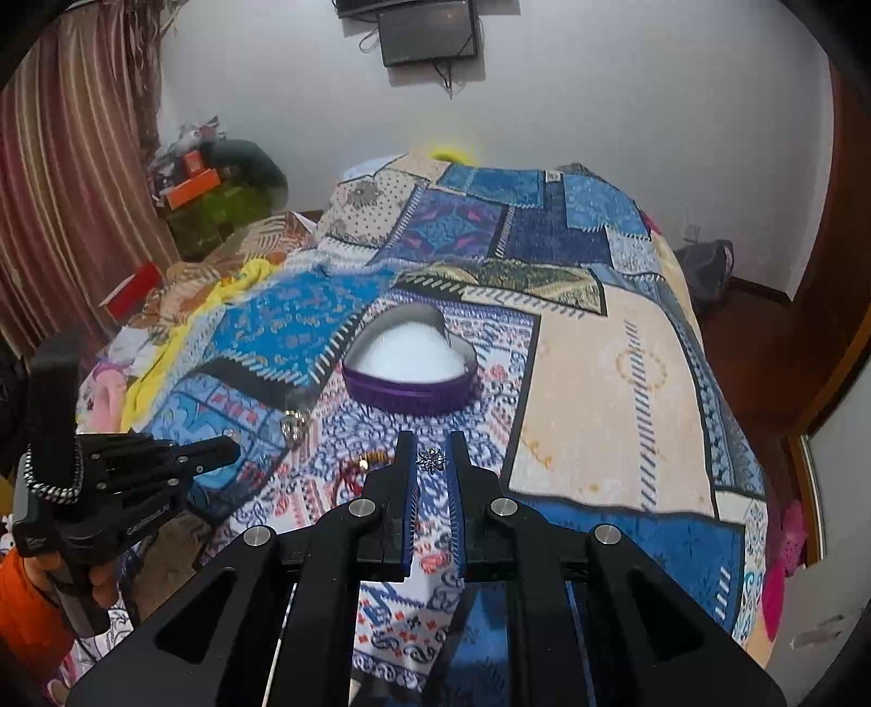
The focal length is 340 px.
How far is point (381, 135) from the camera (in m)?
1.30
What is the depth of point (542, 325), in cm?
31.5
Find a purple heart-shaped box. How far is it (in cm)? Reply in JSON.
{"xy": [442, 396], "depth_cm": 23.7}
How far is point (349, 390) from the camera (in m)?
0.26
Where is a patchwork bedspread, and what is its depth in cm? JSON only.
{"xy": [600, 416], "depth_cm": 23.3}
